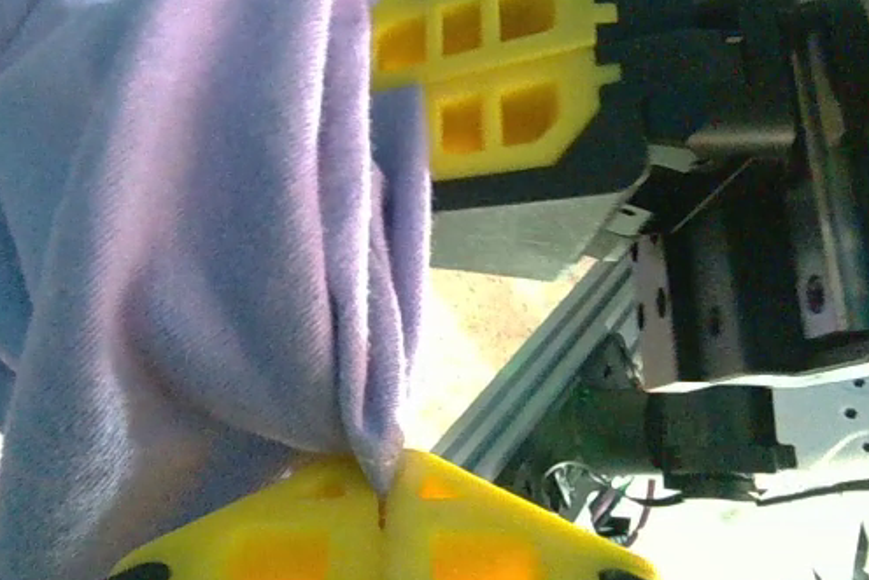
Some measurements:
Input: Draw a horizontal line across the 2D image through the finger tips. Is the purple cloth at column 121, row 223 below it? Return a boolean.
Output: False
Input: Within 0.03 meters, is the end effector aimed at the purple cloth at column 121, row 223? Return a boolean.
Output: False
